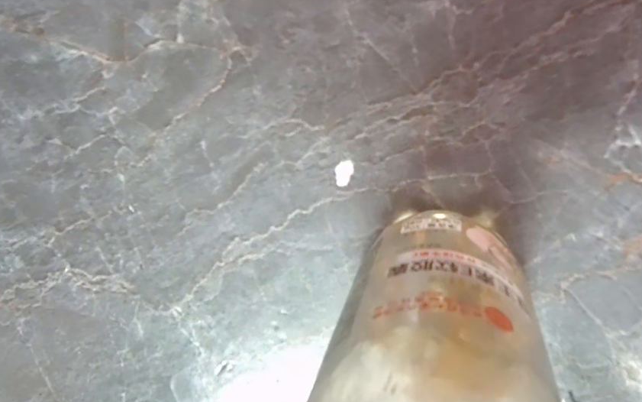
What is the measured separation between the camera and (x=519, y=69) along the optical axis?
0.425ft

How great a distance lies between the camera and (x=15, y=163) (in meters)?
0.177

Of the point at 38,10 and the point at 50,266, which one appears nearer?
the point at 38,10

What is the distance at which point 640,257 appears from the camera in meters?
0.135

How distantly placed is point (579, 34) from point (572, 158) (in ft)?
0.104

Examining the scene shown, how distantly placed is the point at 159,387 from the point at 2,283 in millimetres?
58

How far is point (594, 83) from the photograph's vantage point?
0.411 feet

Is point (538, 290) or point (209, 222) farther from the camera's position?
point (209, 222)

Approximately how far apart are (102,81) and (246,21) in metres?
0.046

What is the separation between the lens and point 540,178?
0.136 meters

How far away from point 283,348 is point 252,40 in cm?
8.9

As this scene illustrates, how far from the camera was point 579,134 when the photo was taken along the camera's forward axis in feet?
0.427

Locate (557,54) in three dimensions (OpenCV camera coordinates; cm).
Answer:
(6.3, -3.7, 12.6)

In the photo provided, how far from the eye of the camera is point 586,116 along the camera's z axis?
12.8 cm

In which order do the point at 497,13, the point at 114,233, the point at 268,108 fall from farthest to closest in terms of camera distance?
the point at 114,233 → the point at 268,108 → the point at 497,13

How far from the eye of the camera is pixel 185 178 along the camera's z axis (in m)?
0.164

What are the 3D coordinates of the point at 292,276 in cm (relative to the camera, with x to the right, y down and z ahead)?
(-0.7, 2.1, 16.5)
